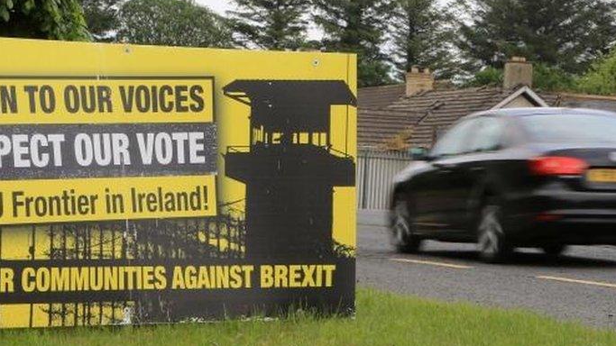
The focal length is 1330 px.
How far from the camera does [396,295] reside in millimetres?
9260

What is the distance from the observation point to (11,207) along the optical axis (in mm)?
6895

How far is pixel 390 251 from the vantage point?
51.3ft

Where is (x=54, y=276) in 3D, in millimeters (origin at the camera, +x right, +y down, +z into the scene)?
(-1323, 539, 6957)

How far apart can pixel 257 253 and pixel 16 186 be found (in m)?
1.36

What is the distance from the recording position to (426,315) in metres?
7.84

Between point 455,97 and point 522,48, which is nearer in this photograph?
point 455,97

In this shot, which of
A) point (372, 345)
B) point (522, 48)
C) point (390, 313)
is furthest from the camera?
point (522, 48)

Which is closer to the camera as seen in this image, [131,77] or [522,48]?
[131,77]

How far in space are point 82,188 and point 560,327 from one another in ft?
8.96

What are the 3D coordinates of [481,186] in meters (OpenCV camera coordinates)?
(1.73, 0.13, 13.30)

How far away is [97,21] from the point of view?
2950 inches

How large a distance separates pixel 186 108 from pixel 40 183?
89cm

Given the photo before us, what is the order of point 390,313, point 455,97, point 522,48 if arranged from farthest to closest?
point 522,48 → point 455,97 → point 390,313

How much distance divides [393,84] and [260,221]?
72.0 meters

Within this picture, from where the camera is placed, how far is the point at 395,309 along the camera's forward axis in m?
8.17

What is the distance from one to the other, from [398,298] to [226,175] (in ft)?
6.78

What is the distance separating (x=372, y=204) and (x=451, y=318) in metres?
39.2

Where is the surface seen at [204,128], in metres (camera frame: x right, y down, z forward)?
(-0.57, -0.24, 7.29)

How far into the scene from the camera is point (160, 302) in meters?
7.12

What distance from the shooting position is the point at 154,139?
7187 millimetres

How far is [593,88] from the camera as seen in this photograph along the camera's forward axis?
61.9 metres

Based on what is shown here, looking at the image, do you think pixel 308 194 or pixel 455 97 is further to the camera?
pixel 455 97
